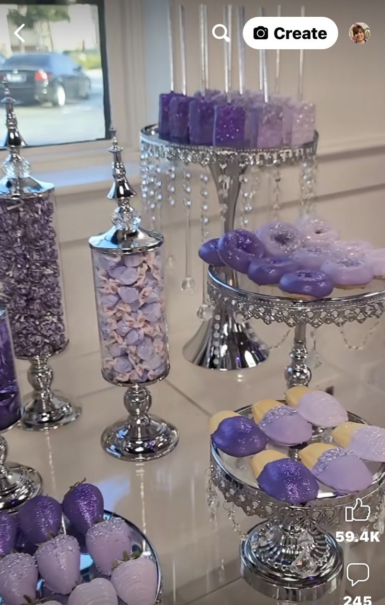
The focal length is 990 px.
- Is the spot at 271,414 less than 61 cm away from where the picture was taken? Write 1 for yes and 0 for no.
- 0
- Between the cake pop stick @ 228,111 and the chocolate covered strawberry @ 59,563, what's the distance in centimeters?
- ~54.4 cm
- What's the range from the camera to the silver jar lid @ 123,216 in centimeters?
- ~103.5 cm
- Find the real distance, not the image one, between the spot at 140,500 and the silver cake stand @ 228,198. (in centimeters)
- ~40.3 cm
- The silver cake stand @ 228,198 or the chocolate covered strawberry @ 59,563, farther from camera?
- the silver cake stand
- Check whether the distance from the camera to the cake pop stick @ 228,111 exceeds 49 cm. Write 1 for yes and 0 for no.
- 1
